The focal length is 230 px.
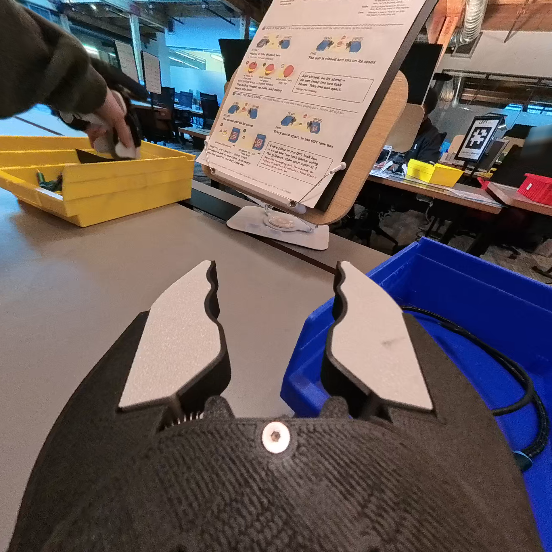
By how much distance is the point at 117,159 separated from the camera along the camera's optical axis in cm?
48.5

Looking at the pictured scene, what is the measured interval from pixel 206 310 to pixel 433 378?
0.078 meters

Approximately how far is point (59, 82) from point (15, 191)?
7.73 inches

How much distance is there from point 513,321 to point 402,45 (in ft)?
1.298

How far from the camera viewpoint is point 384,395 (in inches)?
2.44

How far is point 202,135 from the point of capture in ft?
6.406

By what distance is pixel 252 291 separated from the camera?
33.4 cm

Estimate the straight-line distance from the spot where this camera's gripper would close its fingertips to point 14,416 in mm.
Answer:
221

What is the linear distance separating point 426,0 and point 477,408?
0.505 meters

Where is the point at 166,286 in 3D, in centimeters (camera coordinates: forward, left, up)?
(31.1, 14.7, -1.4)

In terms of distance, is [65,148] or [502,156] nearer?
[65,148]

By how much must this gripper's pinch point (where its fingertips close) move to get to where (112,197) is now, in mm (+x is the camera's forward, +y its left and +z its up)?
(268, 291, 133)

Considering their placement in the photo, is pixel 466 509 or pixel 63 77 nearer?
pixel 466 509

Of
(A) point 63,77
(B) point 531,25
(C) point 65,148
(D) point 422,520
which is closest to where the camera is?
(D) point 422,520

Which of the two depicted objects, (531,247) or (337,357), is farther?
(531,247)

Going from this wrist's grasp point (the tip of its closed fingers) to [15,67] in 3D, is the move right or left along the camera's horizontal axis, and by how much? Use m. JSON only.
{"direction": "left", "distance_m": 0.292}

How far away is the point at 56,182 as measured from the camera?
1.462 ft

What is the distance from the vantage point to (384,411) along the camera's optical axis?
0.061m

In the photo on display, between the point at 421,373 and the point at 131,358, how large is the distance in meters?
0.087

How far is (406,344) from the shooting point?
7.6 centimetres

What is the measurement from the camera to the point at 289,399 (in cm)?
17.6

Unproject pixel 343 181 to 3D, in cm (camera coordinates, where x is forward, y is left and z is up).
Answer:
(34.5, -10.1, 14.1)

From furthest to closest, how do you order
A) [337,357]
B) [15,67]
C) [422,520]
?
1. [15,67]
2. [337,357]
3. [422,520]

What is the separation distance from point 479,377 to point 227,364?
32.8 cm

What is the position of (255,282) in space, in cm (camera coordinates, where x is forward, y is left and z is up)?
(35.2, 3.1, -1.0)

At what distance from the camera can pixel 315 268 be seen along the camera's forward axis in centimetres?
41.8

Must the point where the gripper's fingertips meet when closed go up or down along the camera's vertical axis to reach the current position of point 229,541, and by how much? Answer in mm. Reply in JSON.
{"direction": "down", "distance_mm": 51}
